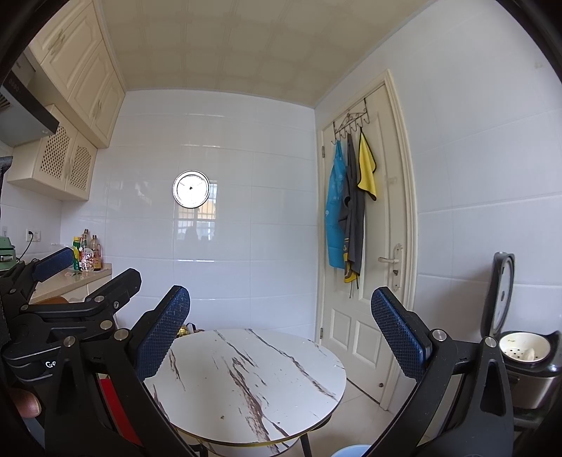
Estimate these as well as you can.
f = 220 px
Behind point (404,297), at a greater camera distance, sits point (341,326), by 1.7 ft.
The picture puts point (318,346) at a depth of 2.2 ft.
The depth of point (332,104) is 5.7 ft.
